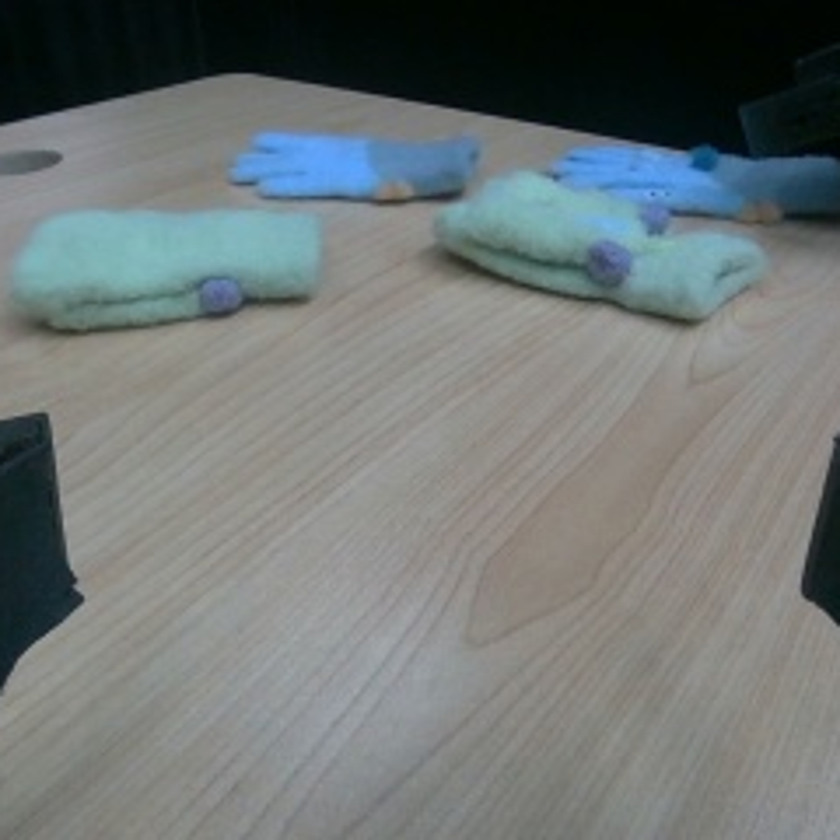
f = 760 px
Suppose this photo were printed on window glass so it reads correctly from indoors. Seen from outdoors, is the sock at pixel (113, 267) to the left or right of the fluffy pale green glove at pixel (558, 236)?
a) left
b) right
b) right
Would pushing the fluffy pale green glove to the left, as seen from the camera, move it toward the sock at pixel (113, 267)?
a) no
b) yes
b) yes
